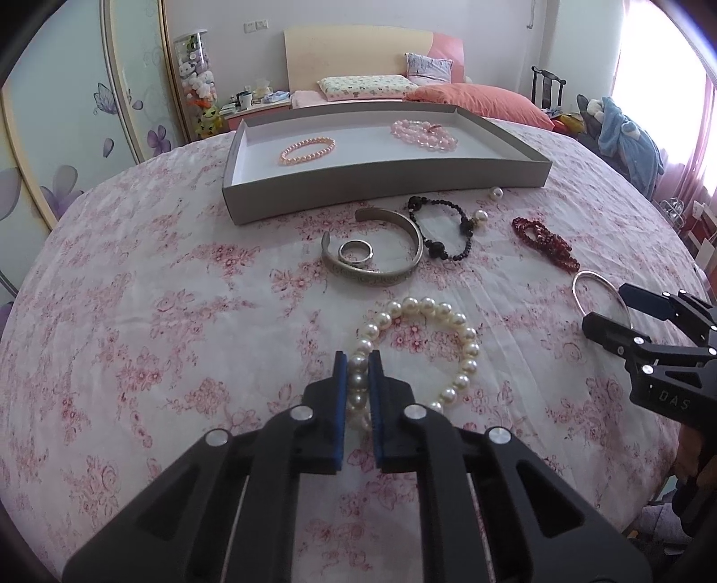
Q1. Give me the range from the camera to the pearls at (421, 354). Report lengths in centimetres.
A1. 13.3 centimeters

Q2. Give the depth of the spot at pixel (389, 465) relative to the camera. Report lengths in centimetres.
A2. 6.2 centimeters

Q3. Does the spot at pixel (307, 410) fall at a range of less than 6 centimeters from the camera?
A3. no

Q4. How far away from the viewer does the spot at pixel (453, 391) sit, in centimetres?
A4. 11.7 centimeters

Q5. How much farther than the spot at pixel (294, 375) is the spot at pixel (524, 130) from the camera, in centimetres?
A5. 28.6 centimeters

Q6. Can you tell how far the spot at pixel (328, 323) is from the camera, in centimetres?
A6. 14.4 centimeters

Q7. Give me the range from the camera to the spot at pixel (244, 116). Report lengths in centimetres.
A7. 146.6 centimeters

